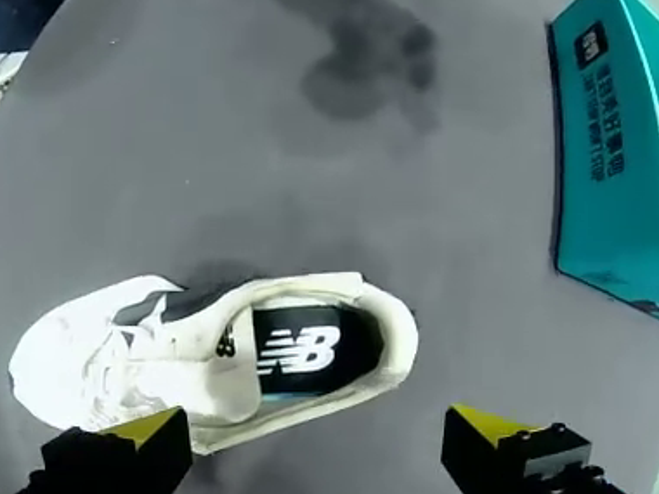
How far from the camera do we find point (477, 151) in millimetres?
322

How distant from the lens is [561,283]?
1.037 ft

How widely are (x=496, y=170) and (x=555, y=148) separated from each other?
10.1 centimetres

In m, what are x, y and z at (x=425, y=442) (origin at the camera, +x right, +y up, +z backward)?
(0.083, -0.163, -0.270)

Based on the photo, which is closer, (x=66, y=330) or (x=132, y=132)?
(x=66, y=330)

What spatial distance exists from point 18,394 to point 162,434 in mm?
203

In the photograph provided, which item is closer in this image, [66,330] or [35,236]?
[66,330]

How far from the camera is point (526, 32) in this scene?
374 millimetres

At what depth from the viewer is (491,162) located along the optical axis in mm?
323

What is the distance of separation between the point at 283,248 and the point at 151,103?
0.178m

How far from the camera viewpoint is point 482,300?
0.298 metres

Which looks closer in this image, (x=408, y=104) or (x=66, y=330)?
(x=66, y=330)

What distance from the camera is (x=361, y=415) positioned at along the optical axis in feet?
0.874

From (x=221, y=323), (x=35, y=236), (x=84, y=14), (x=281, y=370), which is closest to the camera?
(x=221, y=323)

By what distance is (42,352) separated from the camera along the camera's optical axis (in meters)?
0.183

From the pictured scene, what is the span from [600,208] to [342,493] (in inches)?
13.27

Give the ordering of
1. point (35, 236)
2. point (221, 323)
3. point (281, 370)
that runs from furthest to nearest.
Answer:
1. point (35, 236)
2. point (281, 370)
3. point (221, 323)

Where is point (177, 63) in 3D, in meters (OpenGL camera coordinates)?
(-0.137, 0.174, -0.290)

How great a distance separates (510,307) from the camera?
302 mm

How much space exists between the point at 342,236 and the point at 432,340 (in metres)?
0.112

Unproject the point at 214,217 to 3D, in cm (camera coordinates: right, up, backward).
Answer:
(-8.8, 2.4, -27.4)

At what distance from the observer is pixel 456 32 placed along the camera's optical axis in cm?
34.9

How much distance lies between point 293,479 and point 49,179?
0.334 meters
